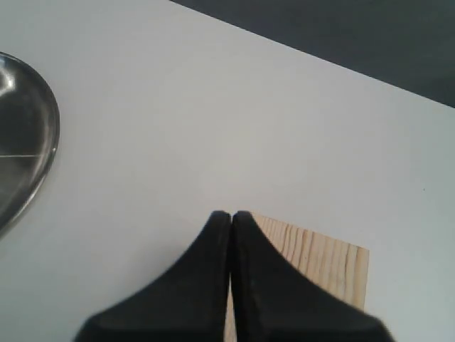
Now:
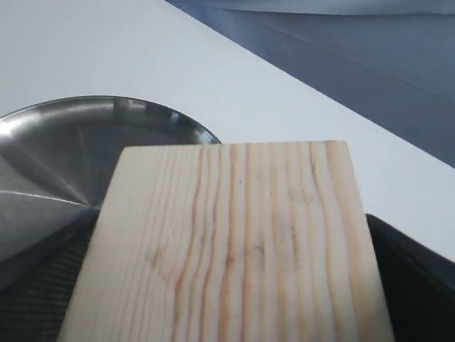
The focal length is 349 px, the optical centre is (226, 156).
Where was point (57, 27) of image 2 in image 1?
out of view
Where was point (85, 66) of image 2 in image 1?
out of view
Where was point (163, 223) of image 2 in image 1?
out of view
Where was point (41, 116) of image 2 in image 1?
out of view
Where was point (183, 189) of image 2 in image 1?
out of view
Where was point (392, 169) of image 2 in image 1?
[216, 50]
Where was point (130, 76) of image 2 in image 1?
out of view
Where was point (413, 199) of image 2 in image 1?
[231, 73]
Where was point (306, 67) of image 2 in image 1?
out of view
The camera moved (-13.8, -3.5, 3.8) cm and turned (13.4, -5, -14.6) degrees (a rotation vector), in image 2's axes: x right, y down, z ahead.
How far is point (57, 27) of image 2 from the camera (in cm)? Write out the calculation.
Match in image 1: out of view, so can't triangulate
Depth: about 49.8 cm
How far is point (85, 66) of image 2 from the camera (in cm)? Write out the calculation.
Match in image 1: out of view, so can't triangulate
Depth: about 44.3 cm
